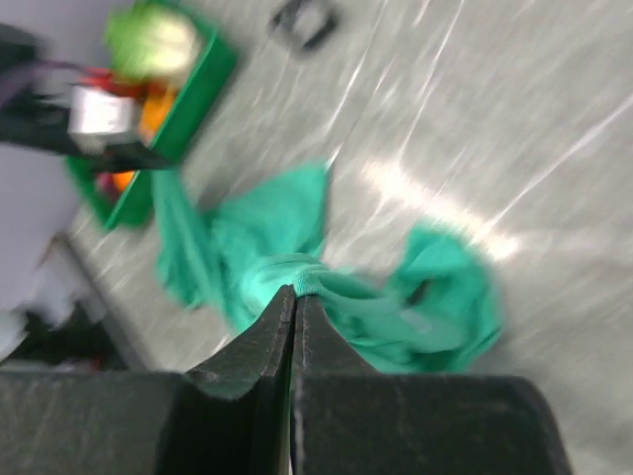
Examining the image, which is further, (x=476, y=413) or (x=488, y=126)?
(x=488, y=126)

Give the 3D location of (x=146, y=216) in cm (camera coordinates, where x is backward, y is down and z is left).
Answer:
(-73.4, -3.6, 29.0)

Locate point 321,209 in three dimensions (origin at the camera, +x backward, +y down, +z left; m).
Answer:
(-0.524, -0.034, -0.006)

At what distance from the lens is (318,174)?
1.720 feet

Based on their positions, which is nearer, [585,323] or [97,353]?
[585,323]

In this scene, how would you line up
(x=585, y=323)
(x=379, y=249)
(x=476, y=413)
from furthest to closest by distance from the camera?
(x=379, y=249) > (x=585, y=323) > (x=476, y=413)

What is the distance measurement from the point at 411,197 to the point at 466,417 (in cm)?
45.3

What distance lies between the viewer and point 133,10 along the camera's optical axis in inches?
26.18

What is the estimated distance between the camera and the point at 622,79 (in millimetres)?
377

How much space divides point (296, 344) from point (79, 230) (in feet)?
2.986

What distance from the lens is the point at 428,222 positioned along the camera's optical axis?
45.4 cm

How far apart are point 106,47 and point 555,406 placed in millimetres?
888

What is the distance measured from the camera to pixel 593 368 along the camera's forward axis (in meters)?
0.354

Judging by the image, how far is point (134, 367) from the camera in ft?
2.248

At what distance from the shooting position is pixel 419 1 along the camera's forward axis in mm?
506

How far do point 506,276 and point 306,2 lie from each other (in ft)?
1.524

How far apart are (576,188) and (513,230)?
6.3 centimetres

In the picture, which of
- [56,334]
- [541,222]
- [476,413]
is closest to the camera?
[476,413]

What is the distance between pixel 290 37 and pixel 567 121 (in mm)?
390

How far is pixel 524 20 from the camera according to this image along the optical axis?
0.434 meters

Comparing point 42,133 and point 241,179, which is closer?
point 42,133

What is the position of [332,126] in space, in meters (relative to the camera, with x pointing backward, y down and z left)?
(-0.549, -0.140, -0.020)

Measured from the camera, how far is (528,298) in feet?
1.280
